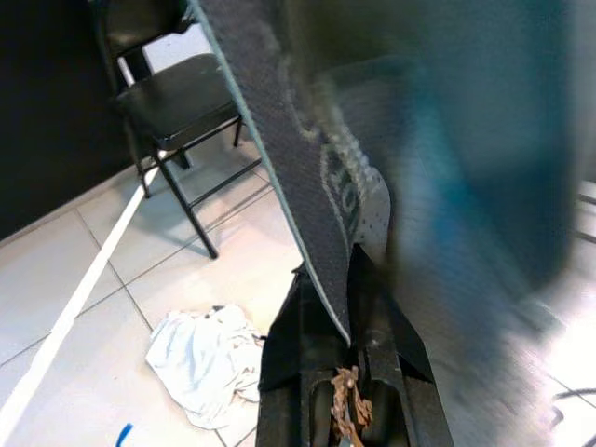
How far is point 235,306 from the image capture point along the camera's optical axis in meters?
0.916

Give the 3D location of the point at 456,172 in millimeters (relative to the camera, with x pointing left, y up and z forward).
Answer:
(-47, 14, 111)

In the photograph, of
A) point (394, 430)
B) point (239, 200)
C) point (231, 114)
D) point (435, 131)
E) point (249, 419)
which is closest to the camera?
point (394, 430)

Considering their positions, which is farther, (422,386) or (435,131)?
(435,131)

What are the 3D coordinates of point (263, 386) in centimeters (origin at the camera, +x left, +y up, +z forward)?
(0.7, -3.3, 7.5)

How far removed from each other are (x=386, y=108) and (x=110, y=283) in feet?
3.623

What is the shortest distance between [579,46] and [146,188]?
1.296 metres

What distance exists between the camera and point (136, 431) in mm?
776

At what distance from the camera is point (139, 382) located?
0.841m

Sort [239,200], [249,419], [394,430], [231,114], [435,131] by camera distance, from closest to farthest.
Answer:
[394,430], [435,131], [249,419], [231,114], [239,200]

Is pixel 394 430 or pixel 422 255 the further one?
pixel 422 255

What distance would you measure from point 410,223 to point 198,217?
1.109 metres

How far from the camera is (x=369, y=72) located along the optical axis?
10.1 centimetres

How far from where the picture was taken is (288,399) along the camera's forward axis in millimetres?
63

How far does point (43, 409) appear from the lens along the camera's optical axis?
83.3 centimetres

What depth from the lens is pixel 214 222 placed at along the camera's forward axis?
1.146 metres

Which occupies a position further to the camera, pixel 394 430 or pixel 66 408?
pixel 66 408

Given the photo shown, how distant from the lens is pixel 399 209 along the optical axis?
0.371ft

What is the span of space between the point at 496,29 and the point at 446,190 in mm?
43

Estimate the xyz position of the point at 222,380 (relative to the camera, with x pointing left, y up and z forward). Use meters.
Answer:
(0.161, -0.338, 0.796)

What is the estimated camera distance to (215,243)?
1084mm

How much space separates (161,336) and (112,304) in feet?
0.718
